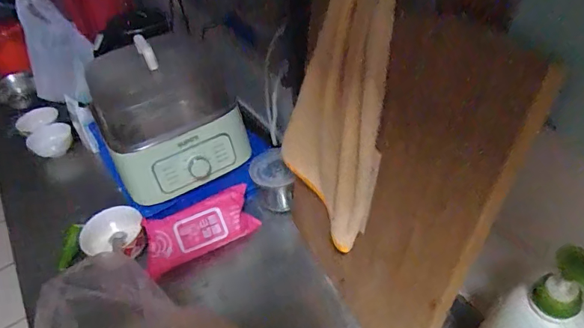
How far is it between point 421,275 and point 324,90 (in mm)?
248

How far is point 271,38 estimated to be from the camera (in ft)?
2.628

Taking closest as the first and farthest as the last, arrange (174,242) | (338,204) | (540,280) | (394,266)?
1. (540,280)
2. (394,266)
3. (338,204)
4. (174,242)

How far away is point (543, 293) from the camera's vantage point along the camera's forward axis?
0.381m

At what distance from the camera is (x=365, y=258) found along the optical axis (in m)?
0.581

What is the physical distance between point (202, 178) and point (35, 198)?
527 millimetres

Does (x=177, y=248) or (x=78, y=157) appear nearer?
(x=177, y=248)

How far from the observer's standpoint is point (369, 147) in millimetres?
496

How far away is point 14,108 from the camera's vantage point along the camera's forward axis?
4.188 ft

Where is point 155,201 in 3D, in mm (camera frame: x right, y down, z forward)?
(-237, 65, 746)

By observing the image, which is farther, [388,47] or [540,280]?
[388,47]

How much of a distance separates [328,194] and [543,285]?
287 mm

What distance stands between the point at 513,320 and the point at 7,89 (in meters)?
1.438

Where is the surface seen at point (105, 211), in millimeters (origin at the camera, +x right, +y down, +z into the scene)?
(-339, 87, 784)

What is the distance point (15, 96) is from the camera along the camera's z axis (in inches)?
48.61

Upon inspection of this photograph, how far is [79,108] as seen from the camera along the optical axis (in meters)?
0.984

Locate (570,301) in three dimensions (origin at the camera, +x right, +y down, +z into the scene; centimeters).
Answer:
(23.5, 11.6, 36.3)

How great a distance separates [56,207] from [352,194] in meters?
0.781

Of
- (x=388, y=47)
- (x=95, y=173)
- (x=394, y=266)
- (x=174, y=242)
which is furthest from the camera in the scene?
(x=95, y=173)

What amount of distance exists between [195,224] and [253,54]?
37.4 cm

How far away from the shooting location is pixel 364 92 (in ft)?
1.540

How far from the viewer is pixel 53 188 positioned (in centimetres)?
101.6

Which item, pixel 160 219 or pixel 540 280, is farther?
pixel 160 219
